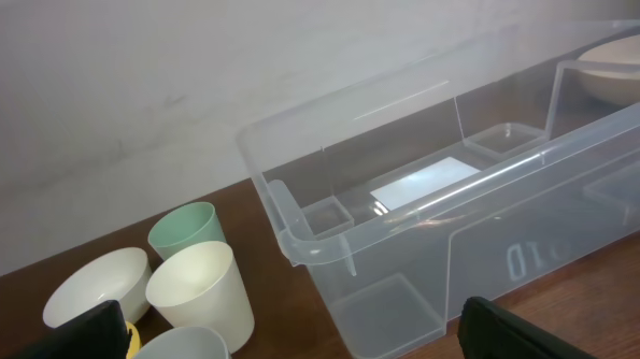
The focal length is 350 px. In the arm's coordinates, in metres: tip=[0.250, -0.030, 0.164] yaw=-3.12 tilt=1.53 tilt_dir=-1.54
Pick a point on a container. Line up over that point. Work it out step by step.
Container: at (437, 199)
Spot straight below the gripper: below the picture
Gap right in the picture ≈ 0.066 m
Gap up in the picture ≈ 0.093 m
Picture right, in the arm's axes = (cos(yaw), sin(yaw)) = (cos(-3.12), sin(-3.12)) = (-1.000, -0.022)
Picture up, in the arm's axes = (-sin(yaw), cos(yaw)) = (0.022, -1.000)
Move = gap right * picture right + gap up * picture up = 0.066 * (-1.000, -0.022) + 0.093 * (0.022, -1.000) = (-0.064, -0.094) m
Goal = tip + move = (0.250, -0.030) + (-0.064, -0.094) = (0.186, -0.124) m
Distance to move = sqrt((-0.064)^2 + (-0.094)^2) = 0.114 m
Lined up to begin with (within 0.02 m)? 0.114 >= 0.02, so no
